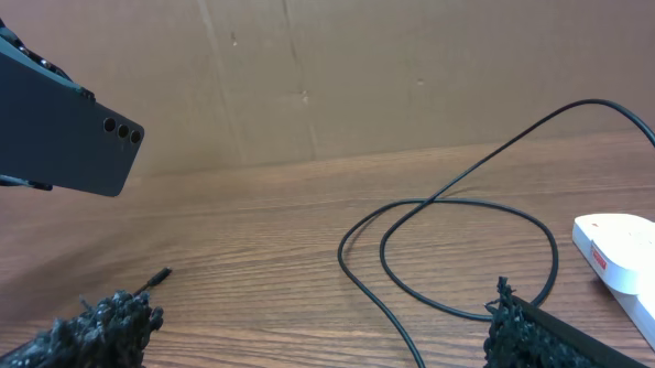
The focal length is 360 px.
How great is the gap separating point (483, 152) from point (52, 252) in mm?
678

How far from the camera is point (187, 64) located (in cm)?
61.9

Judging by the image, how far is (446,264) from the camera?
360mm

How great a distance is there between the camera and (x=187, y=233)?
0.508 meters

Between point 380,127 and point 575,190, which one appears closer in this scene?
point 575,190

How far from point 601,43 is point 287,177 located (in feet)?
1.640

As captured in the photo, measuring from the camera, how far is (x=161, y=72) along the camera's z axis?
2.081 feet

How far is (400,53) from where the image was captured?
55.0 centimetres

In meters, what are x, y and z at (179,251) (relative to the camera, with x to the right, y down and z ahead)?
(-0.195, 0.089, 0.468)

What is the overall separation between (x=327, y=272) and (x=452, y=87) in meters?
0.360

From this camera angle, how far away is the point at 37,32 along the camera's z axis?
0.641 metres

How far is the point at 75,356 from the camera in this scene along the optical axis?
0.219 ft

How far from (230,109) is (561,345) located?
63.7 centimetres

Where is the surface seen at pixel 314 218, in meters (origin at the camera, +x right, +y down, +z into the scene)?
(-0.018, 0.046, 0.479)

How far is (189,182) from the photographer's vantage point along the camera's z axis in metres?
0.676

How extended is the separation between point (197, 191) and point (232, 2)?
319 millimetres

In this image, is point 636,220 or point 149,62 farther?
point 149,62

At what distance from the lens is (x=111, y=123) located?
0.316 m

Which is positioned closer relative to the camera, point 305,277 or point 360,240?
point 305,277

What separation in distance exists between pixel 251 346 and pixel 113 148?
22.0 cm

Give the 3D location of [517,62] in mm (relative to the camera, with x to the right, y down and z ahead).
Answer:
(282, -180, 527)

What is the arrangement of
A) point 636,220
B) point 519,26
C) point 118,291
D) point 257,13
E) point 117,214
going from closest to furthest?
point 636,220, point 118,291, point 519,26, point 257,13, point 117,214

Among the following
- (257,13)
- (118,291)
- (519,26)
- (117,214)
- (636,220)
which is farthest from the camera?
(117,214)
